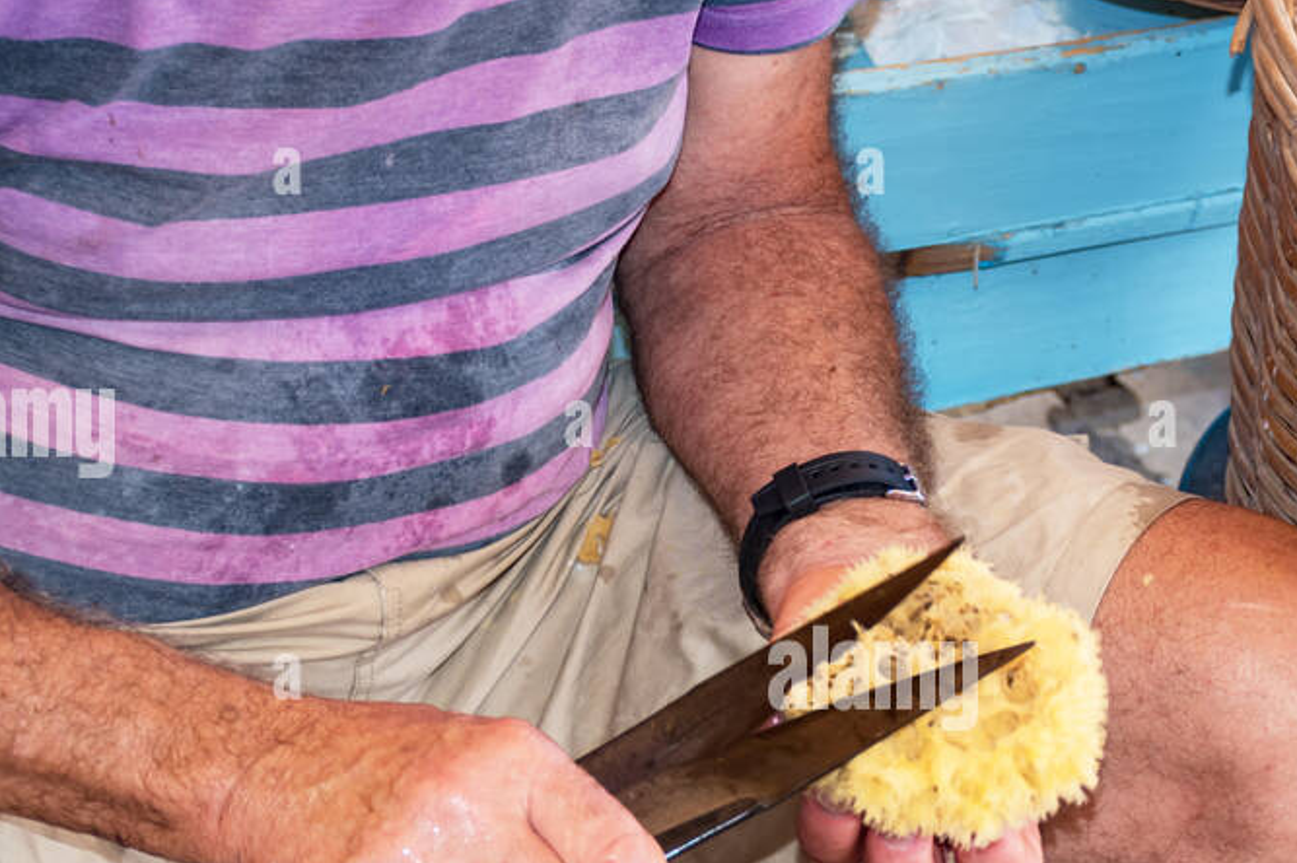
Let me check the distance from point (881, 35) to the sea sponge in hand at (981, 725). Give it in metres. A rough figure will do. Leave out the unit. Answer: 0.6
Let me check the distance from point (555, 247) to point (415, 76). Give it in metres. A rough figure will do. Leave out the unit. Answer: 0.1
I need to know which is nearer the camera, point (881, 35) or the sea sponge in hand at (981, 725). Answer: sea sponge in hand at (981, 725)
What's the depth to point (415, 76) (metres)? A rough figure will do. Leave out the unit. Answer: 1.3
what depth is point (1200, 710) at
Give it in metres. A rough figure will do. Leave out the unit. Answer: 1.3
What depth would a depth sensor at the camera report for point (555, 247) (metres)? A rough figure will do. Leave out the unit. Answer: 1.4
